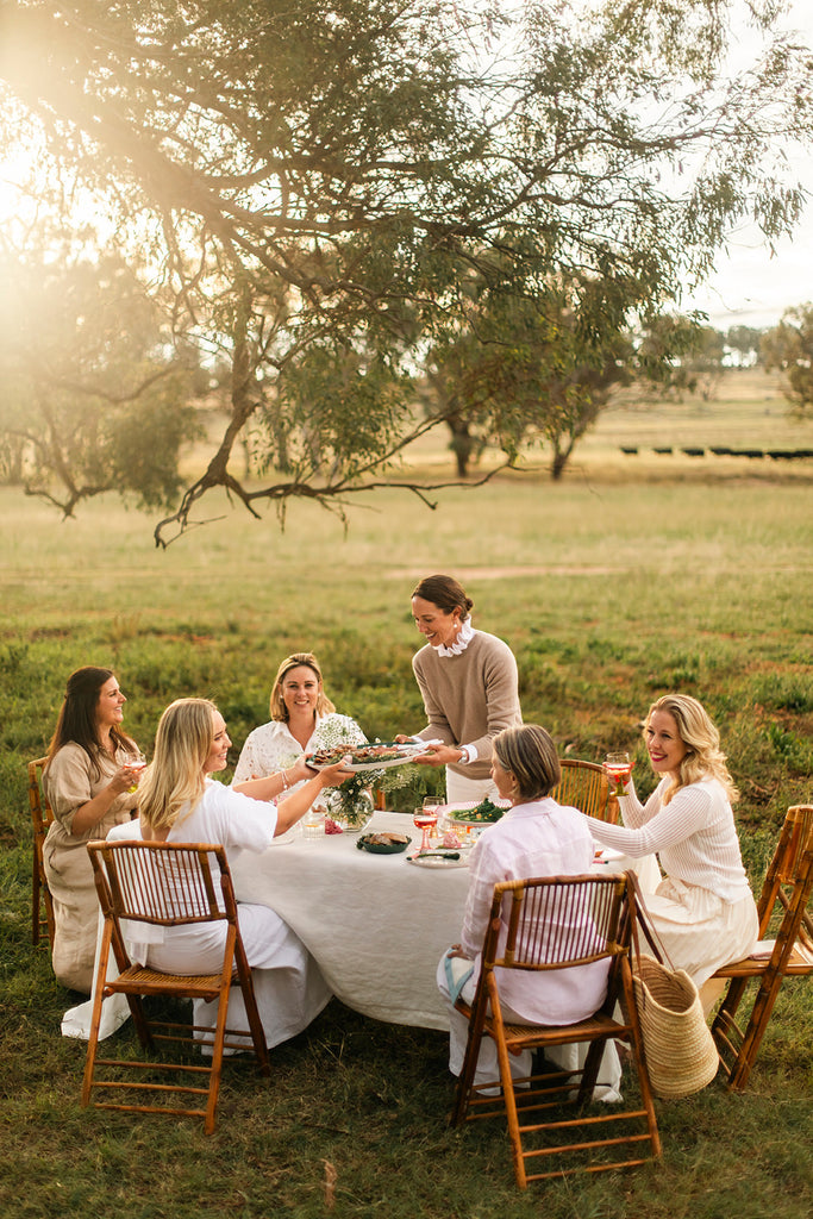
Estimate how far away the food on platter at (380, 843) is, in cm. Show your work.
Opposite edges: (356, 842), (410, 842)
Real size ≈ 22.4 cm
Size in the image = 410 − 356 = 54 px
Focal length ≈ 1070 px
Depth = focal length × real size / size in the image = 1070 × 22.4 / 54 = 443.9 cm
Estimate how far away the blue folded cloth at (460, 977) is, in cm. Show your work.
Opposite edges: (468, 958), (452, 1004)
Real size ≈ 18.1 cm
Size in the image = √((468 − 452)² + (1004 − 958)²) = 49 px
Depth = focal length × real size / size in the image = 1070 × 18.1 / 49 = 395.2 cm
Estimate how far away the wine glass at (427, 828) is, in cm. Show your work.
Opposite edges: (423, 806), (423, 850)
Real size ≈ 17.8 cm
Size in the image = 850 − 806 = 44 px
Depth = focal length × real size / size in the image = 1070 × 17.8 / 44 = 432.9 cm
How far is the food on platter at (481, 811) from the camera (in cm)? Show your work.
Opposite edges: (453, 810), (505, 812)
Real size ≈ 22.7 cm
Size in the image = √((505 − 453)² + (812 − 810)²) = 52 px
Depth = focal length × real size / size in the image = 1070 × 22.7 / 52 = 467.1 cm
